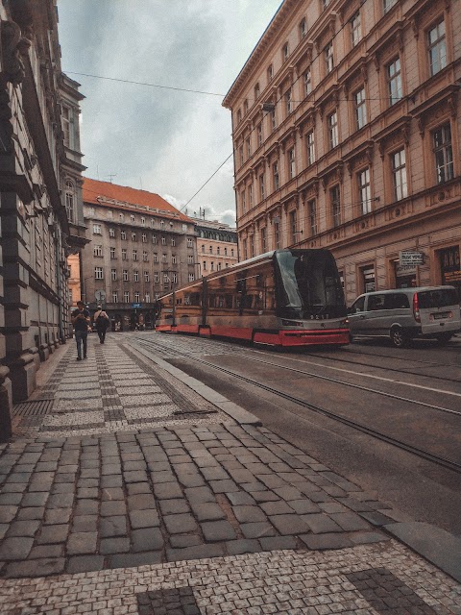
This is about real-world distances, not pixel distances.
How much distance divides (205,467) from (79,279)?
2666 inches

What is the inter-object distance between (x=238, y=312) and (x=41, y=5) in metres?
11.5

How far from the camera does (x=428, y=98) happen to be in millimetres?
18766

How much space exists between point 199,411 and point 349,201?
68.1 feet

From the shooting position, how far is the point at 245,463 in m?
3.97

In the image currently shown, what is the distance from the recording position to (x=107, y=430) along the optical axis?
5.13 m

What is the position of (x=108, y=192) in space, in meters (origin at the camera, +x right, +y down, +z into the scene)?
(-18.57, -17.41, 74.75)

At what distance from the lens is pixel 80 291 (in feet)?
223

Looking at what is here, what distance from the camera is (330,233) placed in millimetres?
26281

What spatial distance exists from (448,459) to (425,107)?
59.5 feet

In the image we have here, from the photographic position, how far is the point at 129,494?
3.33 meters

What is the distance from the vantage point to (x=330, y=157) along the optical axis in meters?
26.3

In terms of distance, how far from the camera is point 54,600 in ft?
6.97

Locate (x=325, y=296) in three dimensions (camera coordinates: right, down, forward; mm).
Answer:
(2736, -319, 14250)

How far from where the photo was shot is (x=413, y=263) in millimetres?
18969

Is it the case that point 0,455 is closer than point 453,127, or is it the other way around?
point 0,455

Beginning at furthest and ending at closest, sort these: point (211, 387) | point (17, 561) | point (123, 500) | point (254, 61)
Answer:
point (254, 61)
point (211, 387)
point (123, 500)
point (17, 561)

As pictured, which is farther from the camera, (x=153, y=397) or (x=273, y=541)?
(x=153, y=397)

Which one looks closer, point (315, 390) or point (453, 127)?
point (315, 390)

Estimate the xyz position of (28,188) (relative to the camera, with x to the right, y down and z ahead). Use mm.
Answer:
(-3085, -1810, 7520)

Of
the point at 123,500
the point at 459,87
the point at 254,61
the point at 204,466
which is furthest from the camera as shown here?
the point at 254,61

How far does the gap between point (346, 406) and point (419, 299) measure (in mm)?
9248

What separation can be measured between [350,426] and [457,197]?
47.6 feet
